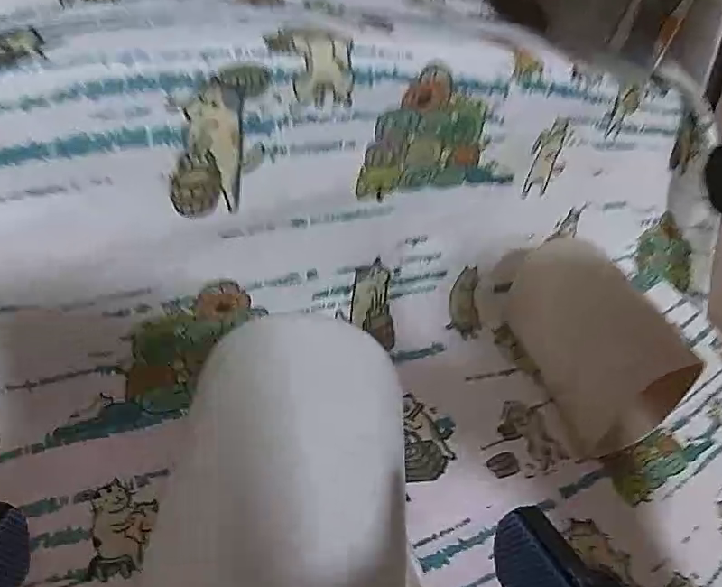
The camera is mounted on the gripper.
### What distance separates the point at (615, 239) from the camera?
405 mm

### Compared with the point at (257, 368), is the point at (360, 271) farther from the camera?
Yep

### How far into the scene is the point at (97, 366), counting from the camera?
218 mm

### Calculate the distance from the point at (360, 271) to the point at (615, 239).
242 mm

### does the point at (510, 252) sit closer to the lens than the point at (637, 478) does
Nope

